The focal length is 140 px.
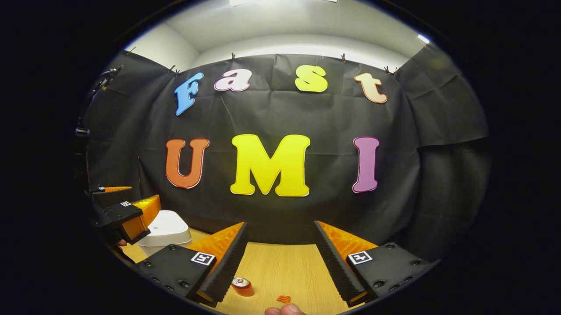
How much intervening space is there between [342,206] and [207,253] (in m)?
0.671

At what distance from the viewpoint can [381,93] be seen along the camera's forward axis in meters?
0.664

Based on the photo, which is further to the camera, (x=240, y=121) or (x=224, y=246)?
(x=240, y=121)

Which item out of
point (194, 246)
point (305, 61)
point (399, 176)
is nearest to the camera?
point (194, 246)

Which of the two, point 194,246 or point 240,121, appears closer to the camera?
point 194,246

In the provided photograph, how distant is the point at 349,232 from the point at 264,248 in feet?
1.566

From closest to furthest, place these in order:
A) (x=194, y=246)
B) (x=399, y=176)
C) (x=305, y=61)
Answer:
(x=194, y=246) < (x=399, y=176) < (x=305, y=61)

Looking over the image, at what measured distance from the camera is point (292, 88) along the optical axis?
0.664 m

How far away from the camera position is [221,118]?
653mm

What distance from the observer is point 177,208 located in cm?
62.1

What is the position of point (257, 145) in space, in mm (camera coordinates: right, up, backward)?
(-112, 87, -637)

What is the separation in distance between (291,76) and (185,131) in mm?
709

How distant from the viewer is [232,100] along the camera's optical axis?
65.3 centimetres

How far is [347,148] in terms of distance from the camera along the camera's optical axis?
62.4cm

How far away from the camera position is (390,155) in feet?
2.021

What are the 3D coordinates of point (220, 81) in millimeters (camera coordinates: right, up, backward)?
(-375, 561, -661)

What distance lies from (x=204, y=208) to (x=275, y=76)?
91.8cm

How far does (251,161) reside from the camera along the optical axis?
2.068 feet

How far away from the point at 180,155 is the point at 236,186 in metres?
0.397

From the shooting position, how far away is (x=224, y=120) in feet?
2.139

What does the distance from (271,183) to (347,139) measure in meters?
0.434

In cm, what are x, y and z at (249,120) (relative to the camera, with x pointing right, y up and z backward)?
(-16.2, 23.2, -64.9)

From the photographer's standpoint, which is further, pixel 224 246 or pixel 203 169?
pixel 203 169
